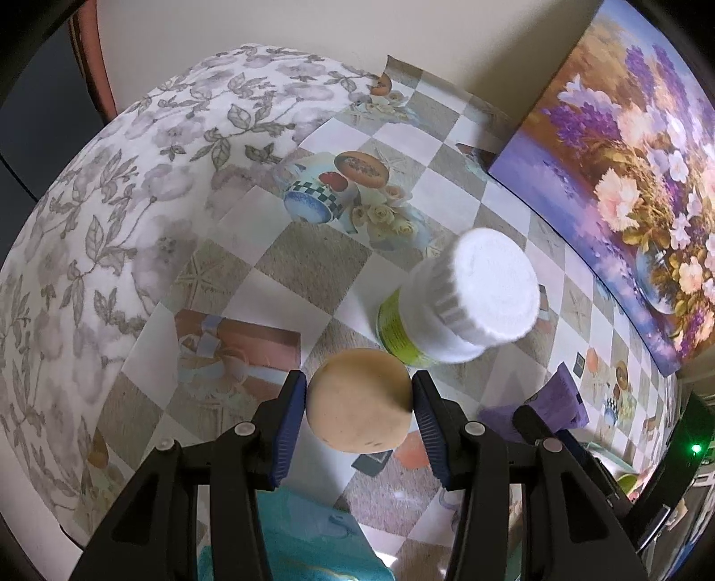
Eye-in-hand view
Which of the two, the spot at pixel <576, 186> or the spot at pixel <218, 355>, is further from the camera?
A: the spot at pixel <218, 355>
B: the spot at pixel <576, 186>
B: the spot at pixel <576, 186>
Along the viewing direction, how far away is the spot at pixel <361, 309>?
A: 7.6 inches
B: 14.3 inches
A: 7.6 inches
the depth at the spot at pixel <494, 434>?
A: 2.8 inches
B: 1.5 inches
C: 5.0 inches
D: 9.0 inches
A: 2.8 inches
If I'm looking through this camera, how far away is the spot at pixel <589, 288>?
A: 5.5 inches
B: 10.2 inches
B: 10.2 inches
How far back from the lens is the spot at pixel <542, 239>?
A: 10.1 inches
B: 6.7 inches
A: 10.1 inches
